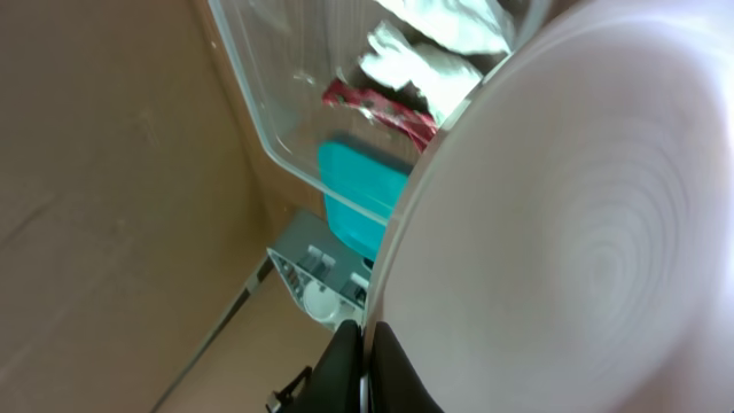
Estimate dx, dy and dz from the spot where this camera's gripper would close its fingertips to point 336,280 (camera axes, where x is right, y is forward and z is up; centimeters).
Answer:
(-4.8, 57.5, -10.1)

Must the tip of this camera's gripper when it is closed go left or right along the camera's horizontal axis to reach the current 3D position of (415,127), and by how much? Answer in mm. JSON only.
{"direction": "right", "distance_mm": 47}

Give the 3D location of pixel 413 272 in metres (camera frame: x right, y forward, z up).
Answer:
(0.012, 0.093, -0.017)

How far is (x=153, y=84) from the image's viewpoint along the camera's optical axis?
0.430 m

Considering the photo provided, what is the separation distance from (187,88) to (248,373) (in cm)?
85.5

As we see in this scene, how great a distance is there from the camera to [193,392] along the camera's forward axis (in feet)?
3.312

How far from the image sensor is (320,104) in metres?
0.428

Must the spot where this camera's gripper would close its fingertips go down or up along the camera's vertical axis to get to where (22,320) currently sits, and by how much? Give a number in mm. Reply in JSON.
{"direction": "down", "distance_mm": 103}

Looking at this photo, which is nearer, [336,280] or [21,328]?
[21,328]

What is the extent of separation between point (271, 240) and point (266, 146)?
707 millimetres

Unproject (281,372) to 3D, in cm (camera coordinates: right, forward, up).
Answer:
(-23.4, 105.8, -47.8)

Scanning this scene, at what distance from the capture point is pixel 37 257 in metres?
0.414

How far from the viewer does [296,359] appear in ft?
3.542

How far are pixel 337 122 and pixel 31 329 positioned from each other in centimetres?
45.8

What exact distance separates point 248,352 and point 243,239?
41.7 centimetres

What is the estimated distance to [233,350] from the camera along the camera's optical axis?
42.39 inches

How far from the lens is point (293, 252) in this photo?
2.265 feet

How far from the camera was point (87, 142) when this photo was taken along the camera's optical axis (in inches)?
15.57

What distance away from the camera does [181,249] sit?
2.155ft

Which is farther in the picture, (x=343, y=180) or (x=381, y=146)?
(x=343, y=180)

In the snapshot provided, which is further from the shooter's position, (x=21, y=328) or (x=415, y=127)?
(x=21, y=328)

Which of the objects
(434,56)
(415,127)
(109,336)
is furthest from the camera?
(109,336)

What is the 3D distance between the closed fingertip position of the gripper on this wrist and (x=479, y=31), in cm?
19.0

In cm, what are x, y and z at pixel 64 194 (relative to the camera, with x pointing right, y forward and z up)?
(-32.7, 40.3, 1.1)

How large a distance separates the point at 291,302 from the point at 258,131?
2.996 feet

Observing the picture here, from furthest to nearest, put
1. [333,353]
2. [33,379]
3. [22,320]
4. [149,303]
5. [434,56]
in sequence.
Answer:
1. [149,303]
2. [33,379]
3. [22,320]
4. [434,56]
5. [333,353]

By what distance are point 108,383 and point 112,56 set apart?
59.9 cm
